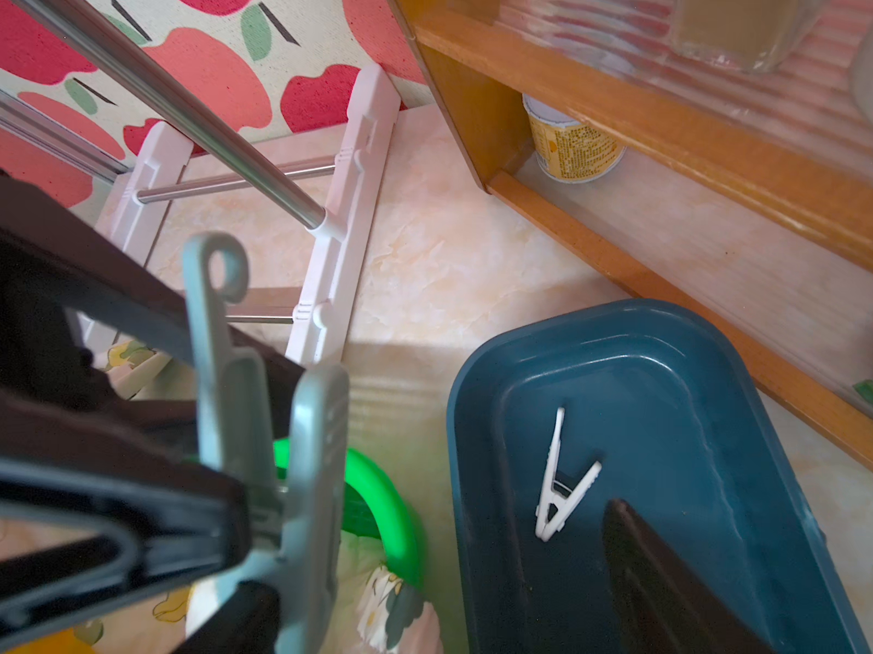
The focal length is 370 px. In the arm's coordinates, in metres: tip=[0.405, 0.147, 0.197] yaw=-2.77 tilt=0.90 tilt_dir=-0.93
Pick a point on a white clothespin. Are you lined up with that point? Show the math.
White clothespin: at (557, 480)
Spot straight below the gripper: (552, 495)
Offset right in the picture ≈ 0.003 m
Offset up in the picture ≈ 0.008 m
Picture right, in the arm's axes = (cos(yaw), sin(yaw)) = (cos(-2.77), sin(-2.77)) = (-0.932, -0.363)
Picture up, in the arm's axes = (-sin(yaw), cos(yaw)) = (0.363, -0.932)
Move = offset right · picture right + offset up · picture up = 0.003 · (-0.932, -0.363) + 0.008 · (0.363, -0.932) = (0.000, -0.009) m
Target = tip + move = (0.405, 0.147) + (0.000, -0.009) = (0.405, 0.138) m
Length of the move = √(0.000² + (-0.009)²) = 0.009 m
Lined up (within 0.02 m)? 0.009 < 0.02, so yes
